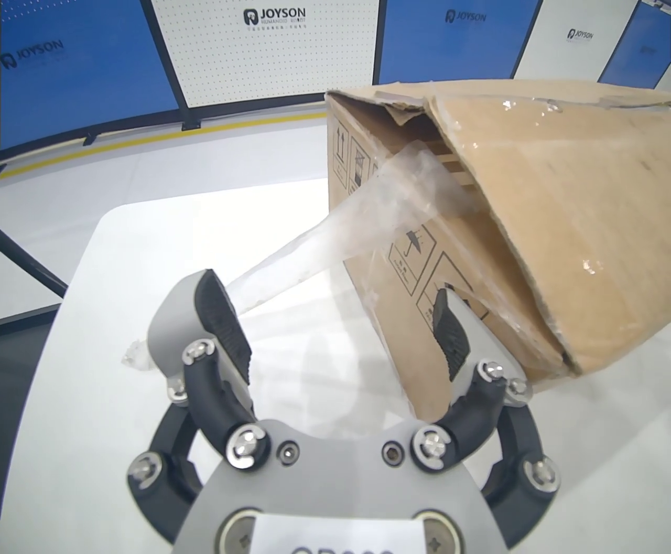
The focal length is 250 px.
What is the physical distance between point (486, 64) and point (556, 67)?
1003 mm

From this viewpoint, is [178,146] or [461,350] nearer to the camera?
[461,350]

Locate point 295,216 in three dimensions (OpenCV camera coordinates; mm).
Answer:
(-61, -85, 350)

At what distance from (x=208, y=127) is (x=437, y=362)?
237.7cm

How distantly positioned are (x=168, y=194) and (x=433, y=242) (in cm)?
170.7

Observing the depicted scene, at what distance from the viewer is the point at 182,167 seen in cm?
156.6

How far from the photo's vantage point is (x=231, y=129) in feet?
6.108

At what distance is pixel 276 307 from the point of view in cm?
26.8

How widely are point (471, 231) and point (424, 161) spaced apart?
0.044 m

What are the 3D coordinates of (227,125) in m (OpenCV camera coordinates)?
(-0.878, -1.183, 1.895)

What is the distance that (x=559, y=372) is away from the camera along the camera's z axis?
0.076 metres

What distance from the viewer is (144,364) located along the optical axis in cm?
22.6

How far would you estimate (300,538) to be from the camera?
0.146ft

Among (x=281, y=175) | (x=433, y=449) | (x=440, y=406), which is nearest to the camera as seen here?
(x=433, y=449)

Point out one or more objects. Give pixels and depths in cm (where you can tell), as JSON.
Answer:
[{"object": "clear tape strip", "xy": [336, 231]}, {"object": "box", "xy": [550, 210], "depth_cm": 9.1}]

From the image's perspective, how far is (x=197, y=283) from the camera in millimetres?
95

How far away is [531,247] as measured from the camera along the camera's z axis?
0.084m

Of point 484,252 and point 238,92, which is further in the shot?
point 238,92
